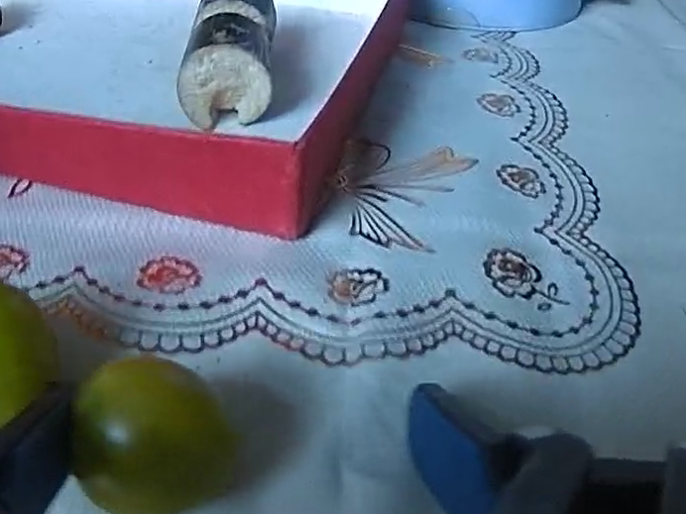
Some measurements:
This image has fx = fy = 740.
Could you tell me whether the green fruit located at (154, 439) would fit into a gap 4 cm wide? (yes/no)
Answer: Yes
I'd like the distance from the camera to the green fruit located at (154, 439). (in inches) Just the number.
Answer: 4.7
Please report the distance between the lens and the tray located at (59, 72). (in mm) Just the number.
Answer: 315
